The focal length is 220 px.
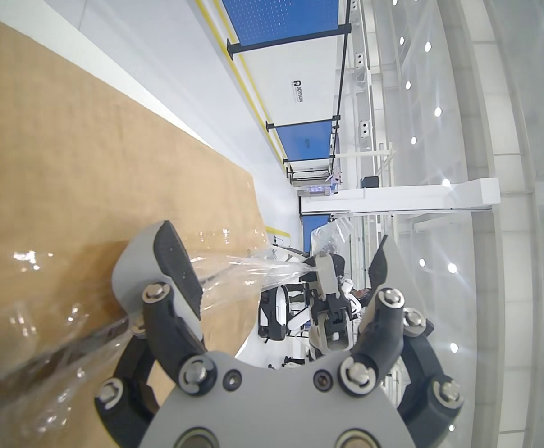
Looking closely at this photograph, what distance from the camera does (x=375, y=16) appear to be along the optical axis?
619.0 cm

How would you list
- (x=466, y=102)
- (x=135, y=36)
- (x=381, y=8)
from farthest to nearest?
(x=381, y=8)
(x=466, y=102)
(x=135, y=36)

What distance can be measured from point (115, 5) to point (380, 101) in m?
7.551

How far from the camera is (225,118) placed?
201.6cm

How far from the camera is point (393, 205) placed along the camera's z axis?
546.8 cm

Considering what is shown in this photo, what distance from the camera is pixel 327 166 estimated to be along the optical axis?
16.235ft

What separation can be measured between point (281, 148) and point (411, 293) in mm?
4346

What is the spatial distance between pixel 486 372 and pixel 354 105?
7.380 metres

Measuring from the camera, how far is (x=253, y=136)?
2803mm

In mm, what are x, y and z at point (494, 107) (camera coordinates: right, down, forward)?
(4735, -2508, 4080)

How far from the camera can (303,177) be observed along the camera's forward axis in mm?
5545

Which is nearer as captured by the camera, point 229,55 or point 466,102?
point 229,55

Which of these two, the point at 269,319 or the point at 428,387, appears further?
the point at 269,319

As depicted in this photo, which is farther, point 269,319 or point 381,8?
point 381,8

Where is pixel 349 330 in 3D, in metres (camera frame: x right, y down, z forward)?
(0.093, 0.128, 0.249)

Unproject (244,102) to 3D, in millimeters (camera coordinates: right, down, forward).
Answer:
(-321, -1413, 2518)

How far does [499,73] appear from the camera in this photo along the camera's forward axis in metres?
4.108

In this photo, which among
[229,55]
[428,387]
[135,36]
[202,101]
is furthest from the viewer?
[229,55]

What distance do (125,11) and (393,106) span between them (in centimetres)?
759.8

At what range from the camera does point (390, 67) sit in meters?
6.523

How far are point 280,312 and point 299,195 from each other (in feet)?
13.905

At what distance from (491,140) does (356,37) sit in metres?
4.574

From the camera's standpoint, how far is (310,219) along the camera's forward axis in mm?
6791
